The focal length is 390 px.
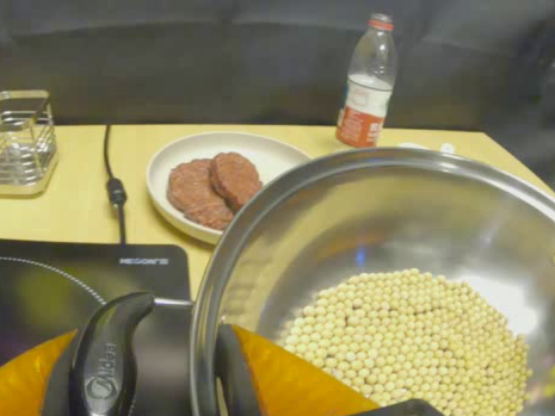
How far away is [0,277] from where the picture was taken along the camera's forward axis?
220mm

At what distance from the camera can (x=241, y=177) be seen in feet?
1.464

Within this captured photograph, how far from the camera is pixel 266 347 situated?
0.428 feet

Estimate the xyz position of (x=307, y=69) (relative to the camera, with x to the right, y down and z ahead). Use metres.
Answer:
(0.062, -0.255, 0.603)

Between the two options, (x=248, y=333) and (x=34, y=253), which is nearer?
(x=248, y=333)

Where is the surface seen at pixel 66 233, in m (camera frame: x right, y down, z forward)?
(-0.216, 0.034, 0.352)

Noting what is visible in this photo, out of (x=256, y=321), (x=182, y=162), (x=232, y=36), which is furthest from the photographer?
(x=232, y=36)

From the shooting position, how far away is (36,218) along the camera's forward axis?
1.173 feet

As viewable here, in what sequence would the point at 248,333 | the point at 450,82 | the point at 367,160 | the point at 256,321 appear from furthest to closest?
1. the point at 450,82
2. the point at 367,160
3. the point at 256,321
4. the point at 248,333

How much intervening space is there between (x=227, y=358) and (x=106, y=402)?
4.3cm

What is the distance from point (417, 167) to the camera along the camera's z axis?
25.0 centimetres

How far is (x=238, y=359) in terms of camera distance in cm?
11.9

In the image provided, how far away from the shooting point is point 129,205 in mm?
408

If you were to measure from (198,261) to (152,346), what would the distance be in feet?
0.508

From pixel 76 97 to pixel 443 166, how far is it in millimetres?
520

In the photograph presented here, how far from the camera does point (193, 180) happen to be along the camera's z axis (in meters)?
0.441

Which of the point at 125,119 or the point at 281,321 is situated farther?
the point at 125,119

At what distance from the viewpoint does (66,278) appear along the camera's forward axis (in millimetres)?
239

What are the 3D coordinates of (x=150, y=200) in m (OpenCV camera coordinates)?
(-0.145, -0.008, 0.421)

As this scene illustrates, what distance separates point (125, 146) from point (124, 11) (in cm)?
23.0

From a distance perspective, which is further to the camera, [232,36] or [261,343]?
[232,36]

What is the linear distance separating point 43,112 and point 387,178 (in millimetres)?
386

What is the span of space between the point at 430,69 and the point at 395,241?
1.768 ft
